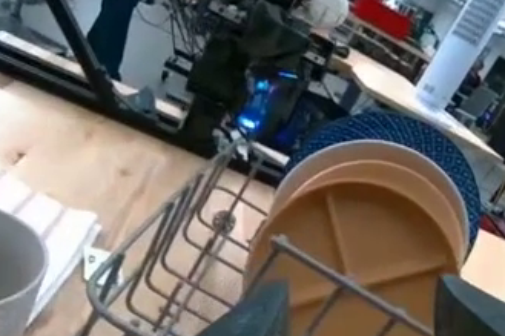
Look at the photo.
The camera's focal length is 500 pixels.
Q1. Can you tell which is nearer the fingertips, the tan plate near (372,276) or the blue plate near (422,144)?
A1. The tan plate

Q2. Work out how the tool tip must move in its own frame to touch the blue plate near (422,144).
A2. 10.5 cm right / 5.2 cm down / 39.8 cm forward

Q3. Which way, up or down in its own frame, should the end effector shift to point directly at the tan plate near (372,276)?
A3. Down

